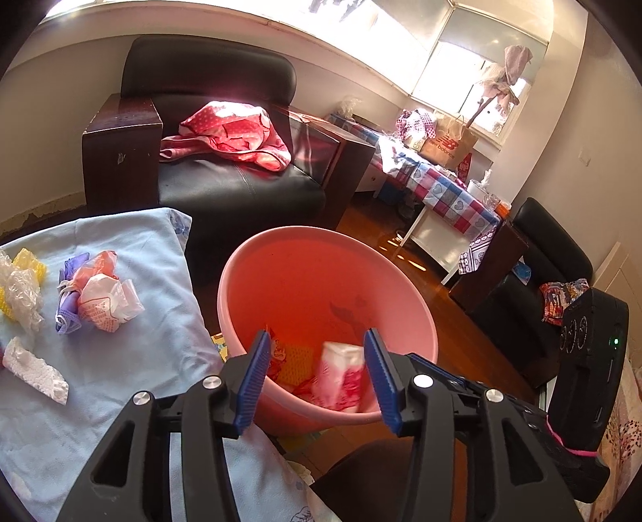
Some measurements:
> Distance of the pink bin at x=241, y=290 from the lens?
23.4 cm.
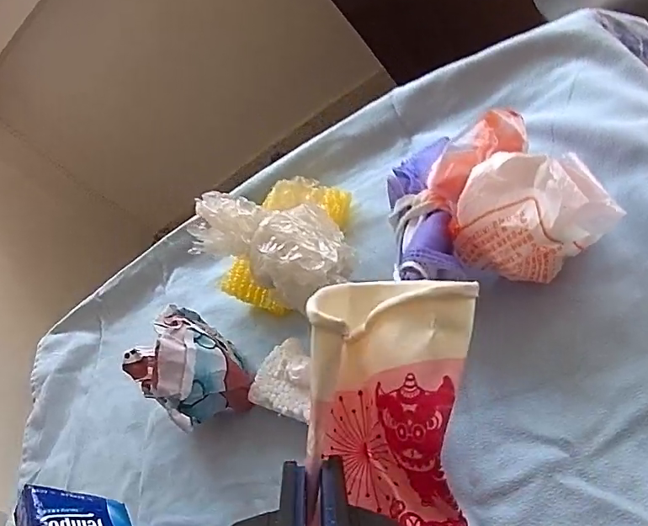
> Distance of the spot at x=439, y=32 from the lens?
49.1 cm.
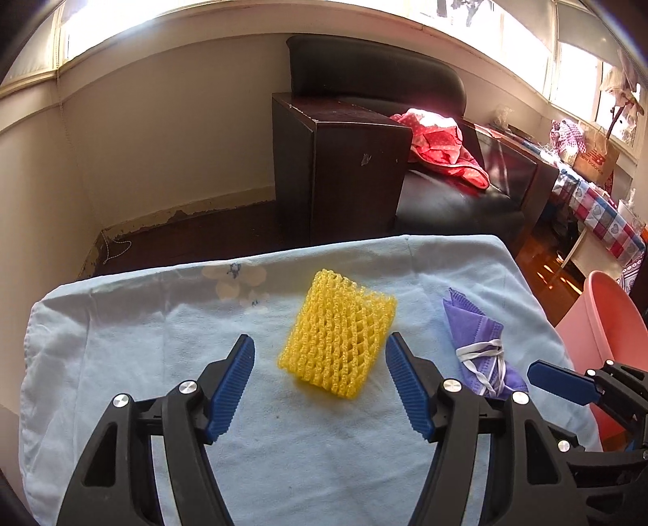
> Distance of the spot at x=295, y=169 from the lens?
52.6 cm.
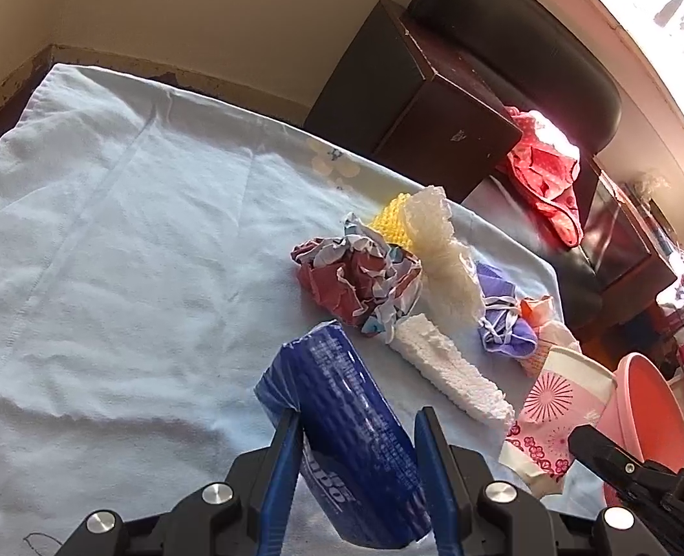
> Distance of the dark box at x=417, y=96 from the lens?
51.3 cm.
